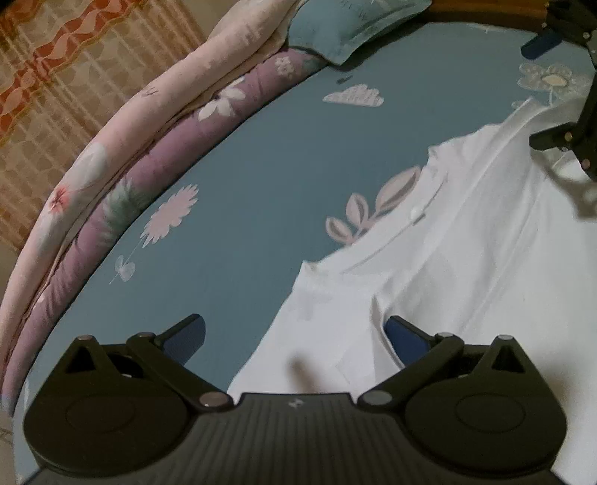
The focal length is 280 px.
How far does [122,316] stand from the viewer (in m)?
0.362

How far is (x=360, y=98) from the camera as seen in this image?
15.67 inches

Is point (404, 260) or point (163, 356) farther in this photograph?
point (404, 260)

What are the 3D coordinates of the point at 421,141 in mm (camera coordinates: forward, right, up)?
(275, 142, 127)

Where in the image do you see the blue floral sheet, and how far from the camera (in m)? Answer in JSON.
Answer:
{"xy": [261, 179], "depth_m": 0.384}

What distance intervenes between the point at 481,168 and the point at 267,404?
25.8 cm

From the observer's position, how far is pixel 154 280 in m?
0.369

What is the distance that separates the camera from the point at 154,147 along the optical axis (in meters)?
0.542

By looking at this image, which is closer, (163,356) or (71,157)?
(163,356)

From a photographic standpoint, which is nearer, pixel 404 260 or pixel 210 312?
pixel 404 260

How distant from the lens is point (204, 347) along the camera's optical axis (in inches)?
9.89

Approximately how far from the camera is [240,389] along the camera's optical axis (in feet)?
0.668

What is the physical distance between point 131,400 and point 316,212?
25.4cm

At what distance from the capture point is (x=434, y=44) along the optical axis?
1.410 feet

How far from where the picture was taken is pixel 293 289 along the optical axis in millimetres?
234

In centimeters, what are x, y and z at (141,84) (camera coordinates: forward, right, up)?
(152.0, -112.5, 123.4)

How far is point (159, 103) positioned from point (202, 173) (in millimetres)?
207

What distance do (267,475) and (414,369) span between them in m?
0.055
